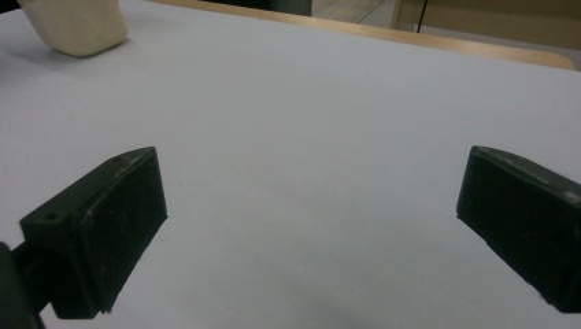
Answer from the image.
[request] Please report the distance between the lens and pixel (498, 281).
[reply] about 14.7 centimetres
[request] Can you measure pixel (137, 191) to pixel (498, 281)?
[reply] about 16.7 centimetres
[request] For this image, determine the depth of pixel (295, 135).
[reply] about 24.0 centimetres
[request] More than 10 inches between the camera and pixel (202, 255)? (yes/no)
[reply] no
